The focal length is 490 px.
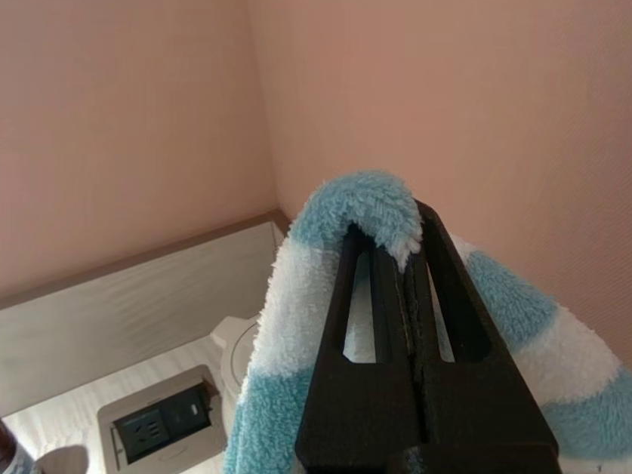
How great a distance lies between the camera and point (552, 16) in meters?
0.203

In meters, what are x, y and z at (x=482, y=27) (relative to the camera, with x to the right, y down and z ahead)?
(0.084, -0.106, 0.239)

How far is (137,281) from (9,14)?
11.84 inches

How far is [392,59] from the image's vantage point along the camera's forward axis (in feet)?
1.025

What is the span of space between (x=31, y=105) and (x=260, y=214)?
280 millimetres

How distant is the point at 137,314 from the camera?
630 mm

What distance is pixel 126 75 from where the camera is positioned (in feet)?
1.632

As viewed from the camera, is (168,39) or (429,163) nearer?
(429,163)

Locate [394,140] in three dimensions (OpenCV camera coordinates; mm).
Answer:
(55, -69, 340)

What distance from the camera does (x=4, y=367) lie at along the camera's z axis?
1.942ft

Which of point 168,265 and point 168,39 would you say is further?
point 168,265

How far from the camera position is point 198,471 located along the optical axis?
540 millimetres

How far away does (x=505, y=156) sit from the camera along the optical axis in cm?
25.2

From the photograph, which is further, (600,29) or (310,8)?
(310,8)

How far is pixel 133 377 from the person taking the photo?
0.654m

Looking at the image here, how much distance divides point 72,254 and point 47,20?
0.827 feet

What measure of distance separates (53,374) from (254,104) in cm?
41.3
